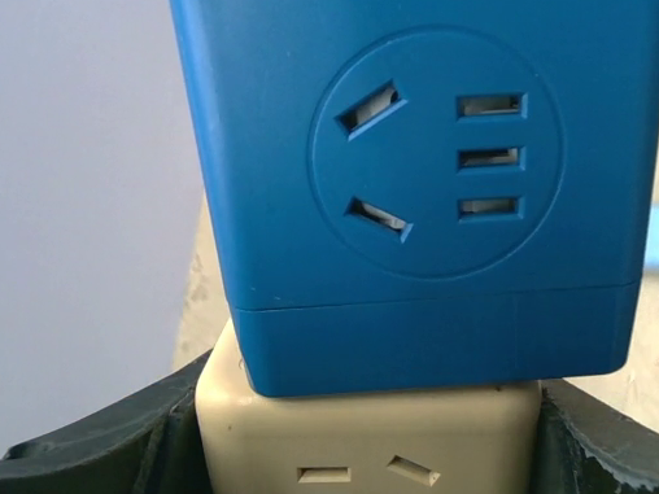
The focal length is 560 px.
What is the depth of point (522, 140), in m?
0.071
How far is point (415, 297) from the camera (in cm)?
7.8
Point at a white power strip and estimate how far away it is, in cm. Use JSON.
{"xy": [375, 476], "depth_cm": 9.1}
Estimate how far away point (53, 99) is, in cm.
64.2
